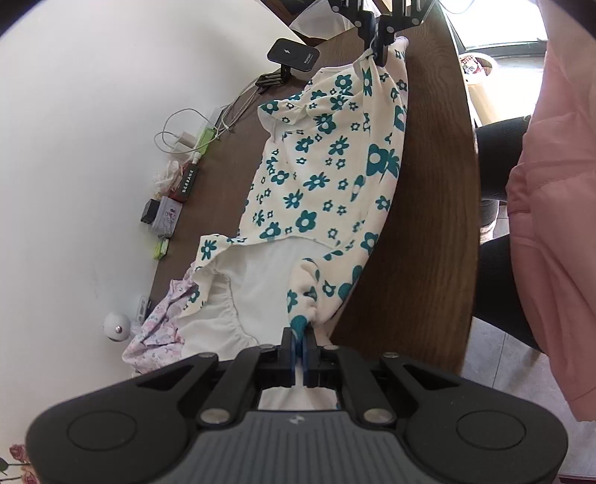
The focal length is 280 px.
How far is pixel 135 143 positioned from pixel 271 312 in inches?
28.42

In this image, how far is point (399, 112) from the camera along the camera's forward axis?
0.214 meters

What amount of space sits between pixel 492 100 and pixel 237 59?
3.192 feet

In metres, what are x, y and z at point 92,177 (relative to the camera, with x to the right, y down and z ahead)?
(-0.583, -0.262, 0.599)

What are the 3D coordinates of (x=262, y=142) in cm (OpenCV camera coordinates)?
(-6.7, -24.3, 48.8)

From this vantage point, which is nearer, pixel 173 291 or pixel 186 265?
pixel 173 291

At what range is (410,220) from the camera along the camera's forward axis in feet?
0.765

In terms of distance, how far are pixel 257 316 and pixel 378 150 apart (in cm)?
23.5

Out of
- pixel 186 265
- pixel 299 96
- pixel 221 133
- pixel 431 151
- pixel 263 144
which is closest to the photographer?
pixel 431 151

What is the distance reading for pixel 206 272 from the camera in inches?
15.25

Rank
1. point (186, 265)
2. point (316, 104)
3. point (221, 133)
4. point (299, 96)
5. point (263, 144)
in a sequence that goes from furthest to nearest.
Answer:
point (221, 133)
point (186, 265)
point (263, 144)
point (299, 96)
point (316, 104)

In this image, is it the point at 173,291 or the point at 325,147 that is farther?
the point at 173,291

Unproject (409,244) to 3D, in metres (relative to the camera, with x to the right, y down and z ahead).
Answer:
(0.098, -0.023, 0.229)

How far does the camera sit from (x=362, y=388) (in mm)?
72

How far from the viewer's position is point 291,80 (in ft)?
1.648

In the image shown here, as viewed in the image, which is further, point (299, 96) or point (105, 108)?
point (105, 108)

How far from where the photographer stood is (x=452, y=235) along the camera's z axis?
0.201m

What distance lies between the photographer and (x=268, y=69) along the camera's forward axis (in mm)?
959

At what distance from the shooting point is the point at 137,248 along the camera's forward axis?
28.26 inches

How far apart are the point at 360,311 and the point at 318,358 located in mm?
145

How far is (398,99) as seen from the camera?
215 mm

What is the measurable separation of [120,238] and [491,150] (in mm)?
904

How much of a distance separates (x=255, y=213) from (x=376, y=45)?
0.286m
